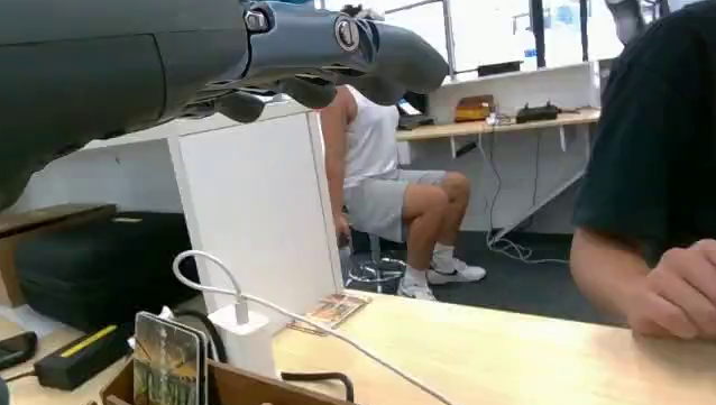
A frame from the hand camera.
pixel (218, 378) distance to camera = 8.2 in.
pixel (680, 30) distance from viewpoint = 20.9 in.
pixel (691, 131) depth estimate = 20.4 in.
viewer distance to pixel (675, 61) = 20.6 in.
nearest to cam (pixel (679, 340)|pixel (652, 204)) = Pixel (679, 340).
